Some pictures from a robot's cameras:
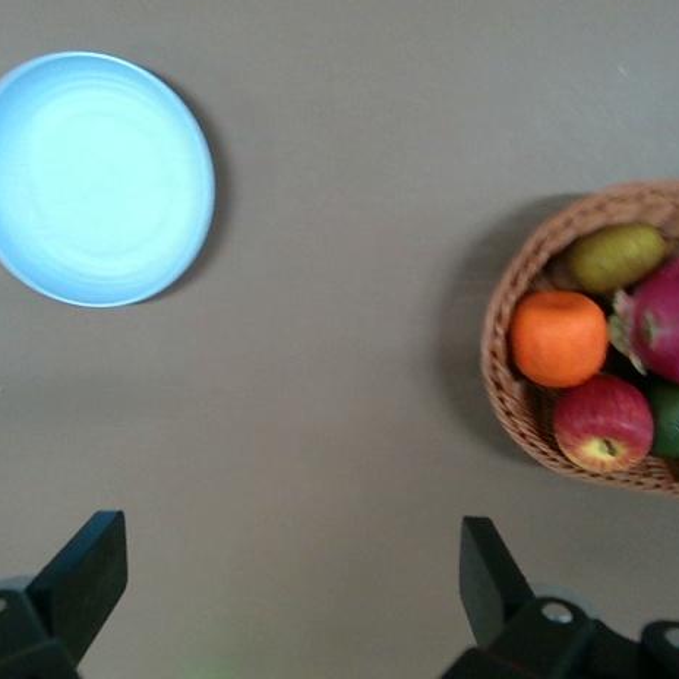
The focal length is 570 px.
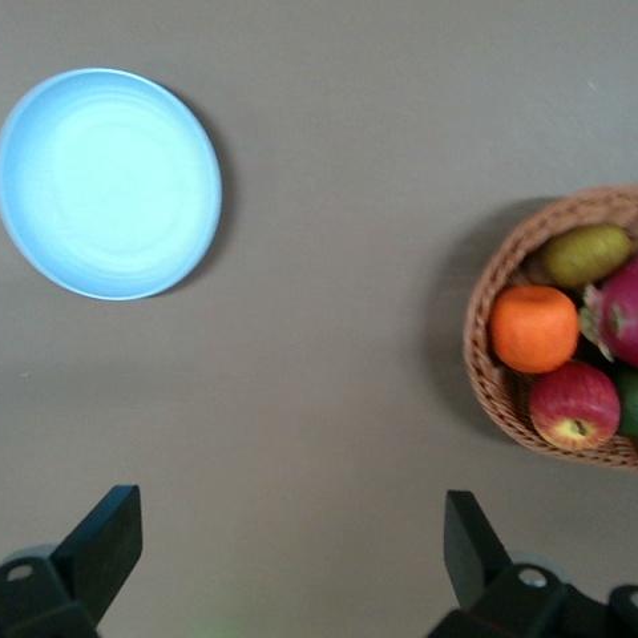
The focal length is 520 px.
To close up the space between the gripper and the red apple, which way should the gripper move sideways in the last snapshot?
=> Right.
